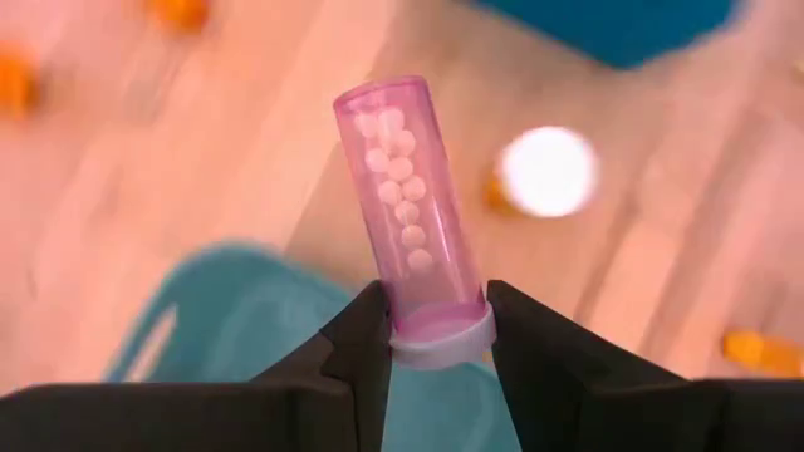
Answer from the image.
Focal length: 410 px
Could you tell me the side and height adjustment to line the gripper up with the pink bottle at pixel 408,215 in centimetres? left 0.9 centimeters; up 2.5 centimeters
